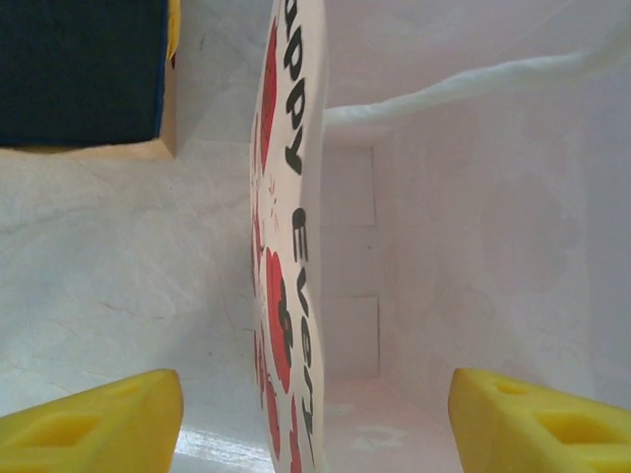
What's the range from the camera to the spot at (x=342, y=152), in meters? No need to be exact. Approx. 0.36 m
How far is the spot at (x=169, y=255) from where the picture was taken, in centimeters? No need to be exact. Approx. 33 cm
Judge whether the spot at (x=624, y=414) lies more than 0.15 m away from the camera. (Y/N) N
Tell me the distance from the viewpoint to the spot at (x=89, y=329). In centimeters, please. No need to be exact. Approx. 31 cm
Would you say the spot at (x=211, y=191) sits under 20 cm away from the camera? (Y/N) N
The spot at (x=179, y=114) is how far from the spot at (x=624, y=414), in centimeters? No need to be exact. Approx. 34 cm
